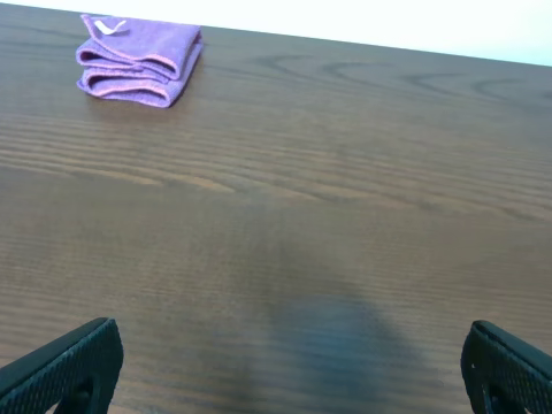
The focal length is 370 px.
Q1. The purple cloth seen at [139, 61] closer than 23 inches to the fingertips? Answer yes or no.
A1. Yes

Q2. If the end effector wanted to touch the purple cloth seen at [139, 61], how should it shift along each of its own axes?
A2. Left by 6.0 inches, up by 1.6 inches and forward by 13.2 inches

